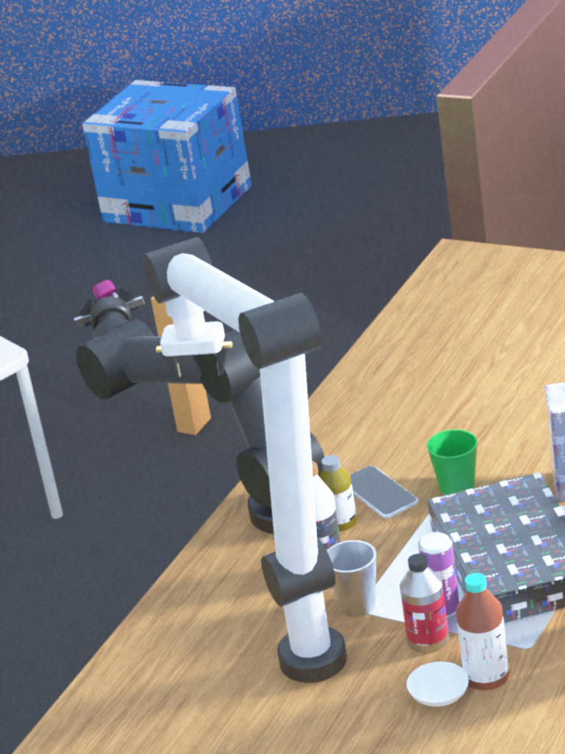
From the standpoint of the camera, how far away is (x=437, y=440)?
11.438 feet

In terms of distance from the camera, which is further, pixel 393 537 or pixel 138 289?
pixel 138 289

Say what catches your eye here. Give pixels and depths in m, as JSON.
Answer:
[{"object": "cup", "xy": [453, 459], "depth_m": 3.420}, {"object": "bowl", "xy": [438, 683], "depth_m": 3.059}]

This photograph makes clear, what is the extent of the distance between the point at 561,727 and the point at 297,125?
4034 millimetres

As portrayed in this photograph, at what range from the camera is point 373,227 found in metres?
6.03

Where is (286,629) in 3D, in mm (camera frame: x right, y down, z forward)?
(6, 401, 3230)

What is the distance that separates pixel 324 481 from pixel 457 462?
0.752 ft

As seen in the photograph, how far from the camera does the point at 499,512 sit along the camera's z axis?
10.874 ft

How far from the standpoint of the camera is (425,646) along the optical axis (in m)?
3.12

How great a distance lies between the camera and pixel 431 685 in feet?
10.03

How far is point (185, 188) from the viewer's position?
609.6 centimetres

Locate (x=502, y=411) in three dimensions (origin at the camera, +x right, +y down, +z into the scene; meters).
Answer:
(0.399, 0.063, 3.678)

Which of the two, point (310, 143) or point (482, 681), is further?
point (310, 143)

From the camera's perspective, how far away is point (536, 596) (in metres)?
3.15

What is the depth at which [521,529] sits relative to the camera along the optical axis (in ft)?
10.72

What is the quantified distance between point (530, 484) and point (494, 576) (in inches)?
9.90

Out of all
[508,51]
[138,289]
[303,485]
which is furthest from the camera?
[138,289]

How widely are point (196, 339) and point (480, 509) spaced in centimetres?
55.8
